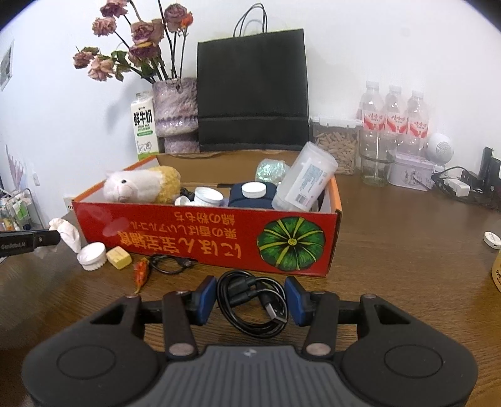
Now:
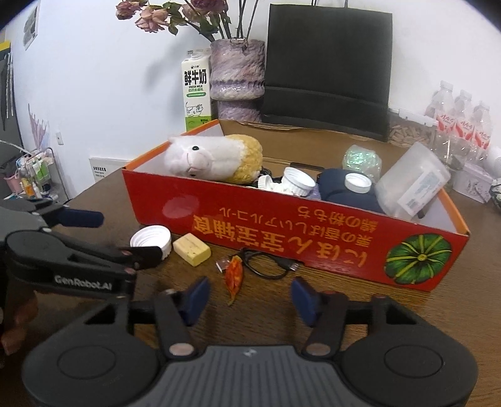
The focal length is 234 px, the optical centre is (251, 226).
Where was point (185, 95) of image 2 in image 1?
[136, 134]
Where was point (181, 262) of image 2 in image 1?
[111, 267]
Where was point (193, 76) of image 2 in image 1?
[140, 116]
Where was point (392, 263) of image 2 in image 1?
[266, 251]
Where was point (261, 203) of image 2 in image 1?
[152, 214]
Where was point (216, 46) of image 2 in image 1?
[155, 88]
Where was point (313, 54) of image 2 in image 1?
[236, 83]
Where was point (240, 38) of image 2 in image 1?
[174, 78]
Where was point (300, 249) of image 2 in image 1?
[189, 248]
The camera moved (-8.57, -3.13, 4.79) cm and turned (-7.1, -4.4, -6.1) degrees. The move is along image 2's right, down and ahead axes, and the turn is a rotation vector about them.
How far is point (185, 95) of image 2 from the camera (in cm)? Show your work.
In image 1: (136, 134)
Lens distortion: too large to triangulate
Depth ≈ 50.6 cm
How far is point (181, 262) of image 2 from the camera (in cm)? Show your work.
In image 1: (111, 267)
Lens distortion: too large to triangulate
Depth ≈ 20.6 cm
